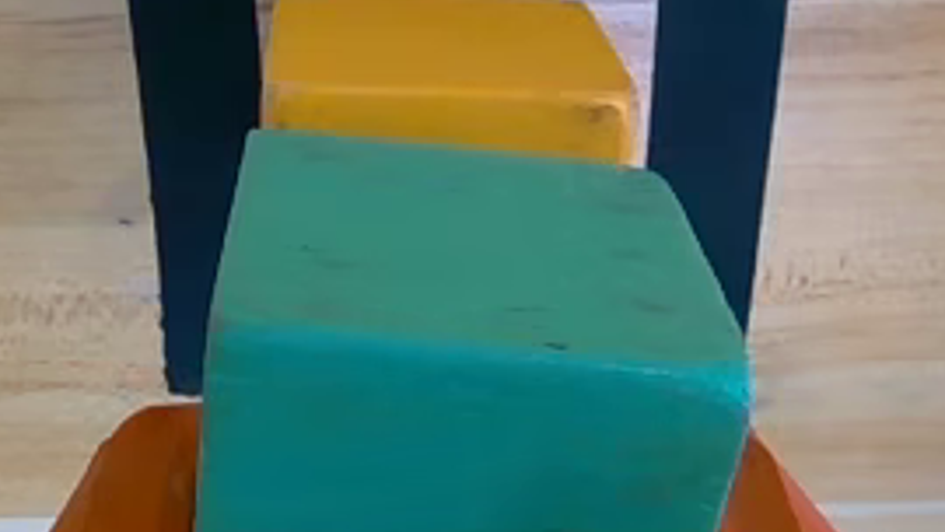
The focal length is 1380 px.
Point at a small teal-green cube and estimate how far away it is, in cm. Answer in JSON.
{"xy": [456, 442], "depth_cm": 10.6}
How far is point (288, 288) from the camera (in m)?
0.11
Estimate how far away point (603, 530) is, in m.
0.11
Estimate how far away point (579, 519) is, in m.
0.11
